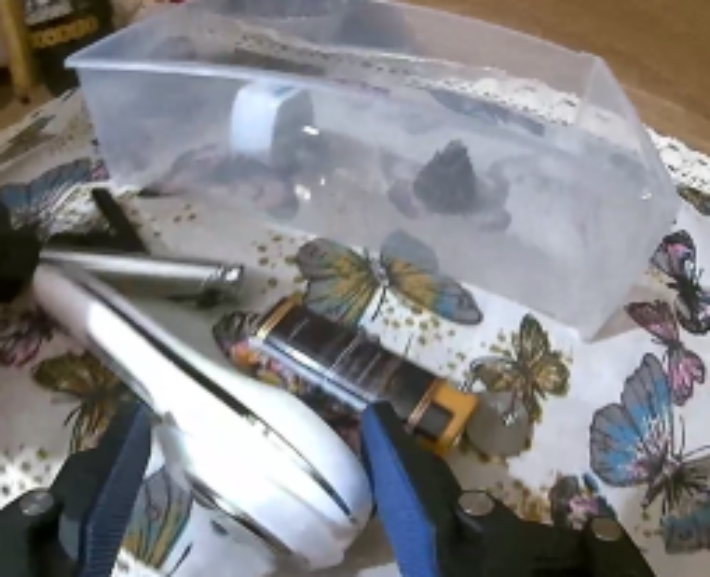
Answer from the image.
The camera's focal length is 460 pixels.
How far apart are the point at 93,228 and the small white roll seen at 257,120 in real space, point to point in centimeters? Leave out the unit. 9.7
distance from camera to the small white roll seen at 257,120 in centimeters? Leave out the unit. 16.4
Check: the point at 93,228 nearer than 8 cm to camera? No
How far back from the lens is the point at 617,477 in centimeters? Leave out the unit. 14.0
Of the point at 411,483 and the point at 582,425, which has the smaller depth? point at 411,483
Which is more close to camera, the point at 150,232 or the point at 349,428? point at 349,428
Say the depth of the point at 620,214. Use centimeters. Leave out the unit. 14.2
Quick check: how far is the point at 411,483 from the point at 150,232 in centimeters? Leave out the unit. 16.4
